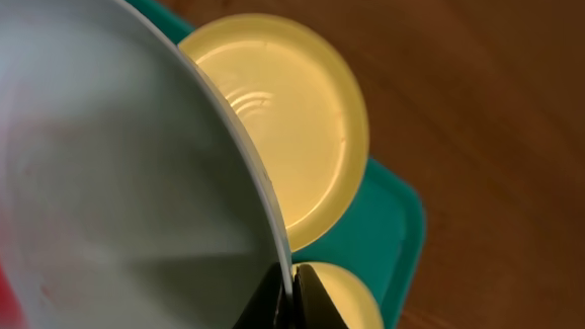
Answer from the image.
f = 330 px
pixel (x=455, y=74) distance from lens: 0.365 m
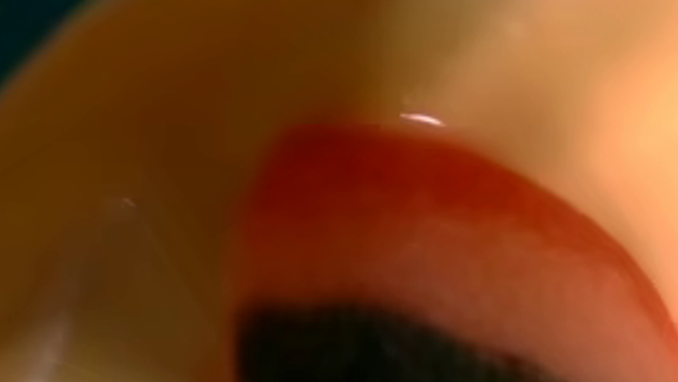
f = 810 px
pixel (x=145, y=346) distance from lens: 0.082 m
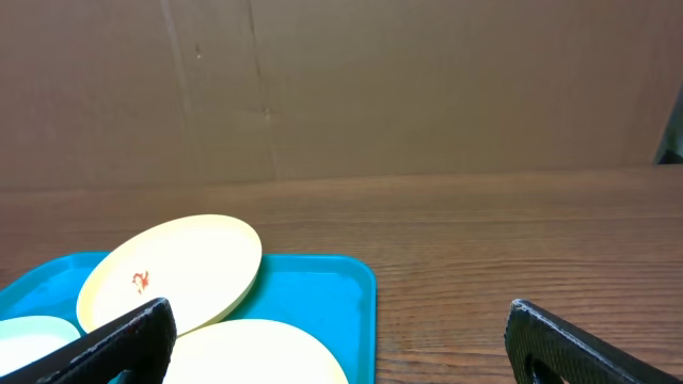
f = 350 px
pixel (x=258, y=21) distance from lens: 0.531 m
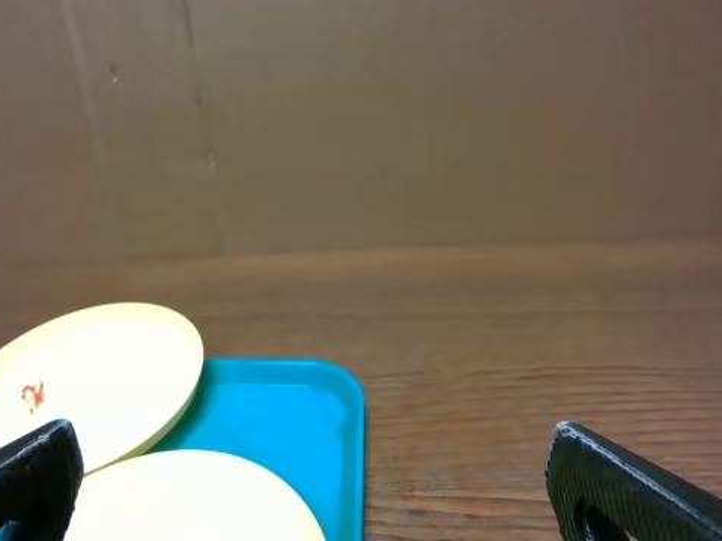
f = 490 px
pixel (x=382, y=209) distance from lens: 0.605 m
